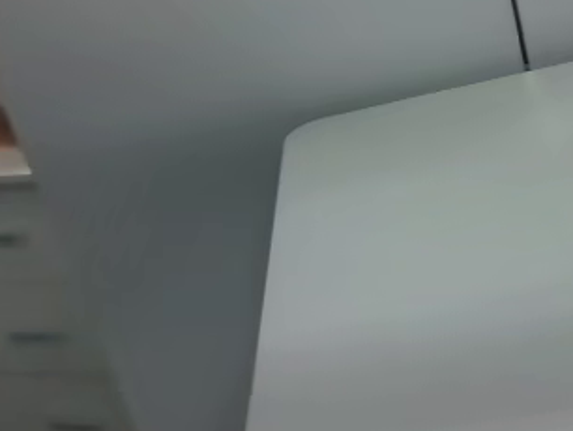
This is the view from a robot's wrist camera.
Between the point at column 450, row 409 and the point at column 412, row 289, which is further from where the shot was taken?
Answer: The point at column 412, row 289 is further.
